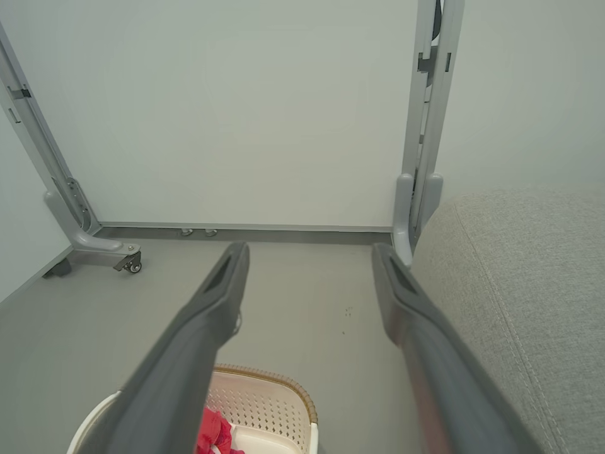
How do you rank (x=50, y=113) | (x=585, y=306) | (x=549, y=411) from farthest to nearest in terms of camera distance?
1. (x=50, y=113)
2. (x=585, y=306)
3. (x=549, y=411)

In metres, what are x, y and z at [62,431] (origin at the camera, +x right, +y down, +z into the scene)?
(-0.449, 0.382, 0.551)

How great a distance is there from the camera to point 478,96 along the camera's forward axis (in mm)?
650

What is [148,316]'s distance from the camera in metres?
0.76

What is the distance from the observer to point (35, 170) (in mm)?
773

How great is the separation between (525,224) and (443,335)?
0.38m

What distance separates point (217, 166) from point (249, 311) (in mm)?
390

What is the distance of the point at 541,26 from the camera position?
0.57m

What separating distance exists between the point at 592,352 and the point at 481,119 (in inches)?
22.66

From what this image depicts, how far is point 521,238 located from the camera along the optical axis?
0.35 metres

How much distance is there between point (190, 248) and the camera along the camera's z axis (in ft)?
3.23

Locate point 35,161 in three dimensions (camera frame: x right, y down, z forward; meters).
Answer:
(-0.691, -0.169, 0.771)

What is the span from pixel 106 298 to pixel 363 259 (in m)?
0.71

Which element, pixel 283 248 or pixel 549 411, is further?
pixel 283 248

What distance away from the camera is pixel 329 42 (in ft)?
2.09

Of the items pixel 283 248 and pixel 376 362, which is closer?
pixel 376 362

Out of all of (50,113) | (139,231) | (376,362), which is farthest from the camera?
(139,231)

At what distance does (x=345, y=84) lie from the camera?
67.8cm

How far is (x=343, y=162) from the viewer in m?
0.78

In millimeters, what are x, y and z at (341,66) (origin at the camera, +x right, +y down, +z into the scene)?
(85, -344, 659)

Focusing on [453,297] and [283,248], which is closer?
[453,297]

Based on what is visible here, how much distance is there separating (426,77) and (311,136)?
27.9cm

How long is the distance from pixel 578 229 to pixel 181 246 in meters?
0.96
